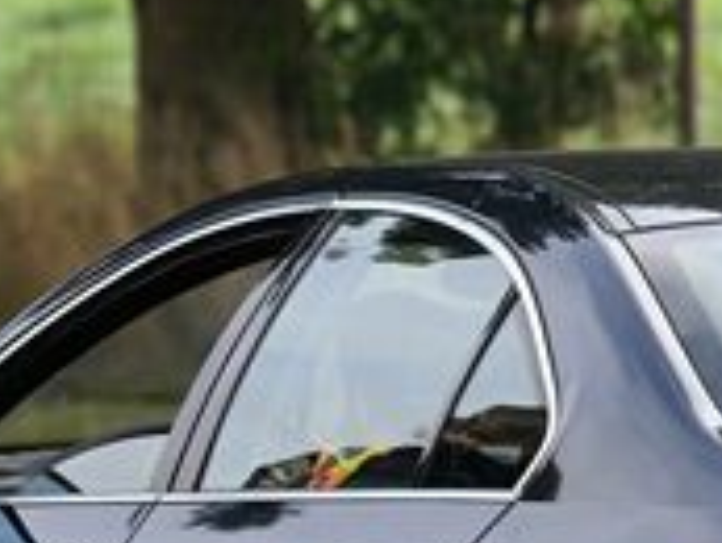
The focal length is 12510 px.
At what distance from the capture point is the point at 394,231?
1609 centimetres

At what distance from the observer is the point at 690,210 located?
1563cm

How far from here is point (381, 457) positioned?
1567cm

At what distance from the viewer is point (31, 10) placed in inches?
2783

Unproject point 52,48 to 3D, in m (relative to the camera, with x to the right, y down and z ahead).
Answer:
(-1.32, -0.96, 53.56)

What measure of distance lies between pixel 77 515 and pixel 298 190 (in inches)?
21.1

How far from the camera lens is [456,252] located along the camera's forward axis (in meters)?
15.8

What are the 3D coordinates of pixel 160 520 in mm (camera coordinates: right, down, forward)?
(-261, 324, 16298)

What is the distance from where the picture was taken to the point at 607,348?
48.9ft

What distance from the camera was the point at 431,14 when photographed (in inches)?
1674

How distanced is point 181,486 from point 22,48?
1662 inches

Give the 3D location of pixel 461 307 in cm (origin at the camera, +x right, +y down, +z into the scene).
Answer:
(13, 4, 1566)

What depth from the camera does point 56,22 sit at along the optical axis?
67.7 metres

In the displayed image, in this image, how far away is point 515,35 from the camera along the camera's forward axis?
4244cm
